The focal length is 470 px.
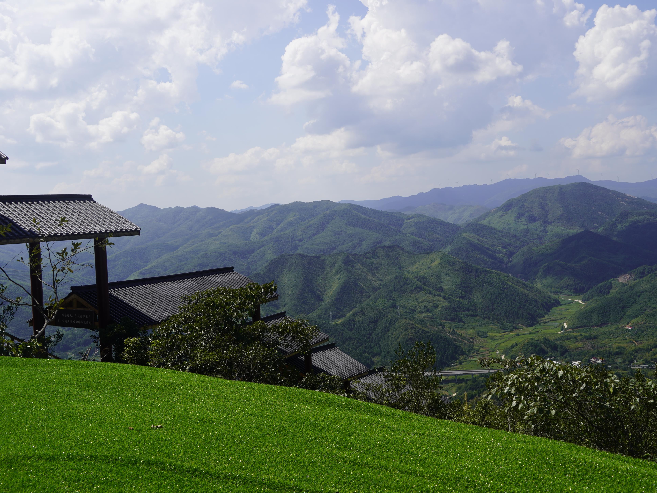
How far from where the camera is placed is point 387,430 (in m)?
7.62

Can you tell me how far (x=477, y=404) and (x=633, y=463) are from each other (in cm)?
1253

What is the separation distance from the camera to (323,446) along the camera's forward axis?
685 cm

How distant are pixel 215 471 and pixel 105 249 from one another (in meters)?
13.8

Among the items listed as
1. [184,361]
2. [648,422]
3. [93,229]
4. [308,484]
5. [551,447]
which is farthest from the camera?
[93,229]

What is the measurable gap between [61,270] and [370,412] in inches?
413

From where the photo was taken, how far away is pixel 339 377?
19643 millimetres

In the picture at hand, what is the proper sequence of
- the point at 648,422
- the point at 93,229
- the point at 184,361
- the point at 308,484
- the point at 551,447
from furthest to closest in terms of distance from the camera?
the point at 93,229, the point at 184,361, the point at 648,422, the point at 551,447, the point at 308,484

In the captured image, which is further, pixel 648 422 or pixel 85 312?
pixel 85 312

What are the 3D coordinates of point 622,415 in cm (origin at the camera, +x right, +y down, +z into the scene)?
(550, 315, 872)

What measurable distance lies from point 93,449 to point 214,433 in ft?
5.21

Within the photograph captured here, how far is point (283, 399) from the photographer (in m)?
9.22

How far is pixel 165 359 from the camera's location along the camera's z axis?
522 inches

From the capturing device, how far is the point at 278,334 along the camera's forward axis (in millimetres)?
14102

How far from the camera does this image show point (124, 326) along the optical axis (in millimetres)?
17109

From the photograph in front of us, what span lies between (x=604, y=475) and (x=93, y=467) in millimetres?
6541

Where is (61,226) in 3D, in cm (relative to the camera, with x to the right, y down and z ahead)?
(-892, -67, 1598)

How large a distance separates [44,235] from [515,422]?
15.0 metres

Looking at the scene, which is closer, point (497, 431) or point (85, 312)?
point (497, 431)

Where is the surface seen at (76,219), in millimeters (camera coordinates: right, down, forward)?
(-9180, -973, 17387)

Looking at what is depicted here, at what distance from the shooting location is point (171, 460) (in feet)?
20.1

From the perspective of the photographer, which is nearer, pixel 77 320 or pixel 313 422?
pixel 313 422

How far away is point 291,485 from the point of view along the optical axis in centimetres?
568
